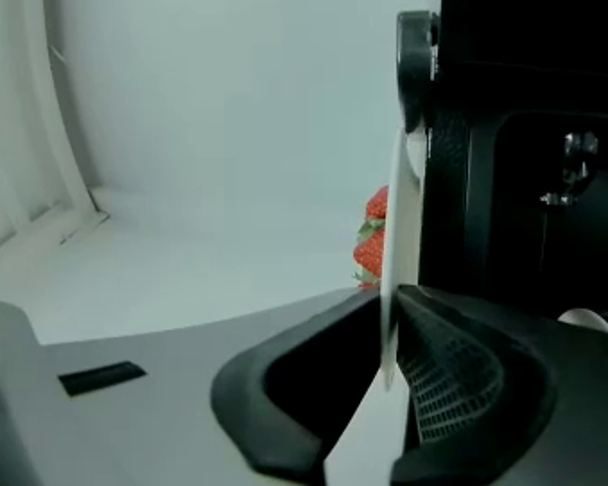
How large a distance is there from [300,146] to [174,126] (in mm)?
510

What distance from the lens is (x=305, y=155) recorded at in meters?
0.82

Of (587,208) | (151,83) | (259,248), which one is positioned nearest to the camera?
(587,208)

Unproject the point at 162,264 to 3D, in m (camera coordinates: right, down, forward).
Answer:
(-0.575, 0.106, 1.155)

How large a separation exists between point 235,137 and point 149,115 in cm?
41.5

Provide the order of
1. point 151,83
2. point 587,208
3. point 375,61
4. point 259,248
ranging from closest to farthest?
point 587,208, point 375,61, point 151,83, point 259,248

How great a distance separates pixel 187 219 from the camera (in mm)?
1254

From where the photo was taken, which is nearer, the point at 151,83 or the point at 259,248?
the point at 151,83

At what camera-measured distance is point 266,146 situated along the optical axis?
33.50 inches

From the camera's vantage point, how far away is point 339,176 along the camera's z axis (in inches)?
32.34

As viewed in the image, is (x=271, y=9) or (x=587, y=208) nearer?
(x=587, y=208)

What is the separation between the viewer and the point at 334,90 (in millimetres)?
653

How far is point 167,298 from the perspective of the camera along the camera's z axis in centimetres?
101.7

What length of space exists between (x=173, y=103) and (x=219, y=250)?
23.30 inches

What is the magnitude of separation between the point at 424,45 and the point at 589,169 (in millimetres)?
148

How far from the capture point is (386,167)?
74.1cm

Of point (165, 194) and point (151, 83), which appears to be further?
point (165, 194)

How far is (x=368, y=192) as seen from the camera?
0.82m

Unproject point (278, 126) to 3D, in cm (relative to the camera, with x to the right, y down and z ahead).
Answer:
(-9.0, -34.2, 78.8)

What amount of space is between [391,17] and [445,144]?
0.62 metres

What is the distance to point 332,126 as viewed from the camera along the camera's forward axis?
28.43 inches

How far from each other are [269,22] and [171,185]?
2.623 feet

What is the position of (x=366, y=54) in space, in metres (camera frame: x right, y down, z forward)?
(0.134, -0.466, 0.557)
